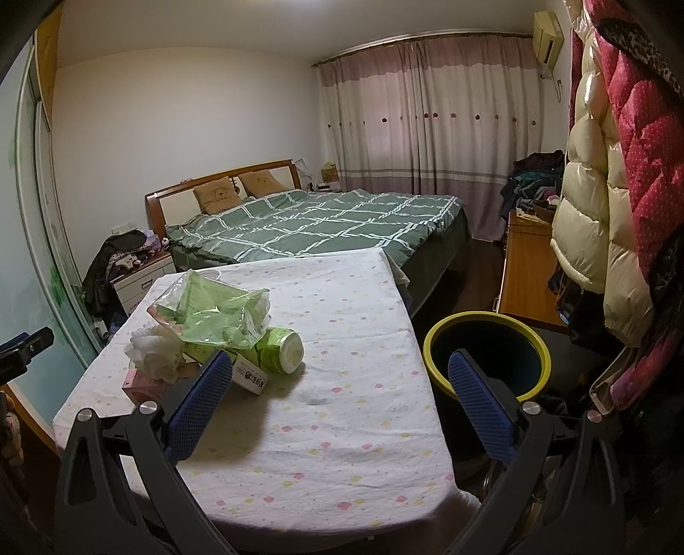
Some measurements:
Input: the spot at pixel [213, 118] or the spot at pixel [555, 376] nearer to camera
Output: The spot at pixel [555, 376]
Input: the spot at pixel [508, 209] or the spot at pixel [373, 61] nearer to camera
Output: The spot at pixel [508, 209]
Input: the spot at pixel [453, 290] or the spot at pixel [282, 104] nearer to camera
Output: The spot at pixel [453, 290]
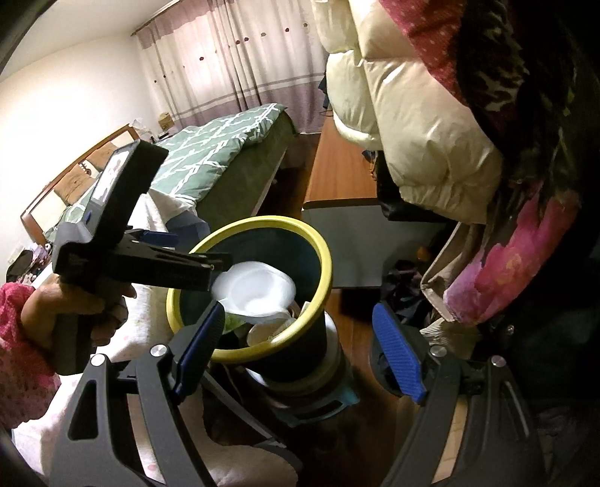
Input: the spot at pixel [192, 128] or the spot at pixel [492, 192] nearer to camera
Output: The spot at pixel [492, 192]
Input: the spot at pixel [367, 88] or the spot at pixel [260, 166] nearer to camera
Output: The spot at pixel [367, 88]
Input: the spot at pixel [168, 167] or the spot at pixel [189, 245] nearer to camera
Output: The spot at pixel [189, 245]
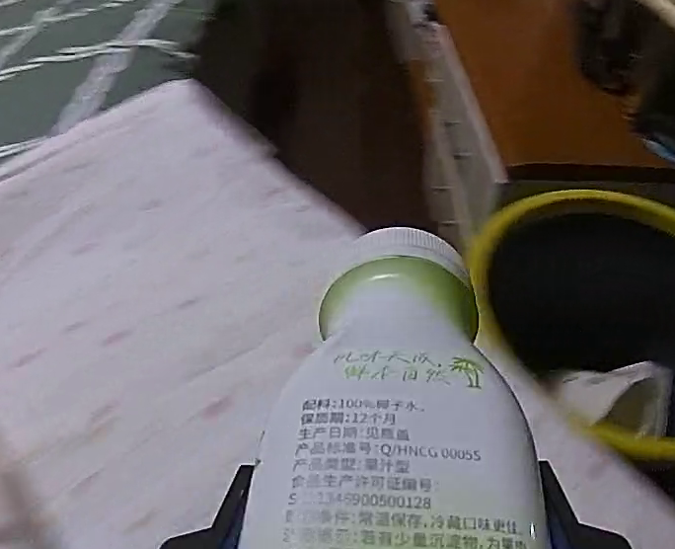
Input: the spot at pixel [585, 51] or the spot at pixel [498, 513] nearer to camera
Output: The spot at pixel [498, 513]
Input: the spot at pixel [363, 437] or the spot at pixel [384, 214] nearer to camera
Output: The spot at pixel [363, 437]
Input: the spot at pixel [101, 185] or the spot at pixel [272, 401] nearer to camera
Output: The spot at pixel [272, 401]
